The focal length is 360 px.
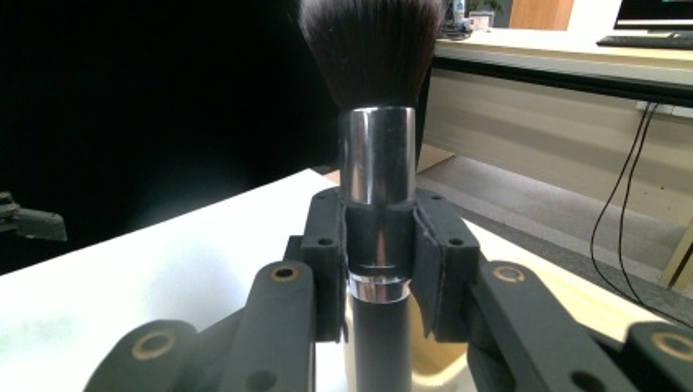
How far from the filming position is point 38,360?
0.32 metres

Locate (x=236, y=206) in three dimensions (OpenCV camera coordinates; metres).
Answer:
(-0.165, 0.018, 0.534)

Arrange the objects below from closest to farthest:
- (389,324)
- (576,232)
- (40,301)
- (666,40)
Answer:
(389,324) → (40,301) → (666,40) → (576,232)

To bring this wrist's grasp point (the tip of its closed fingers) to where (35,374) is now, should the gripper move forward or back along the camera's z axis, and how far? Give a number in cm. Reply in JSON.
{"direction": "forward", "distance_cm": 19.5}

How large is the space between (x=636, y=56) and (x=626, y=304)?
1.00m

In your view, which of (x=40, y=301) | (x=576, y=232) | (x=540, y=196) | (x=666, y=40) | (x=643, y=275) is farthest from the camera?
(x=540, y=196)

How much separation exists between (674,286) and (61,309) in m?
1.67

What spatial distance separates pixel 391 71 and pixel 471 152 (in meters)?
1.62

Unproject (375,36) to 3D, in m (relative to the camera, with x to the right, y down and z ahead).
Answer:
(0.007, -0.035, 0.079)

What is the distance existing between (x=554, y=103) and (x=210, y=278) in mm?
1305

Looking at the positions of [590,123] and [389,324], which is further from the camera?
[590,123]

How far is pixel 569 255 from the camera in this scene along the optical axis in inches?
52.93

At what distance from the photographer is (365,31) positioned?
79mm

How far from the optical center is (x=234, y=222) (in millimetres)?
497

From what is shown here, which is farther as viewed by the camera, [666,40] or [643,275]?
[643,275]

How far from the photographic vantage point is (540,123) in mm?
1315

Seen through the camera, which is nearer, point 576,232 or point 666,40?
point 666,40

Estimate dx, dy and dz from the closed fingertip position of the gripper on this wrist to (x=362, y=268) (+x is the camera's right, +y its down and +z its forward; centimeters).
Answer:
(-0.5, 1.2, -2.3)

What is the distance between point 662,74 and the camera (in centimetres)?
79.8

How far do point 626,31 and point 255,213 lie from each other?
5.043 ft

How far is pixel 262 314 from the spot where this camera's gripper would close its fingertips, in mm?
59

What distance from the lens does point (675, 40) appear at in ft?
3.71

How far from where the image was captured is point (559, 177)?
1326 millimetres

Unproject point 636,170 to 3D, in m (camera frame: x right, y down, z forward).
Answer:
(0.940, -0.079, 1.138)

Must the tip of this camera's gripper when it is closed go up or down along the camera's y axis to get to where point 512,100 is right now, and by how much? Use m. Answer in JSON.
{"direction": "up", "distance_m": 0.373}

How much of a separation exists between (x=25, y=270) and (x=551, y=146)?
4.852 ft

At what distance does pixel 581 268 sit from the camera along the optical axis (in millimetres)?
1291
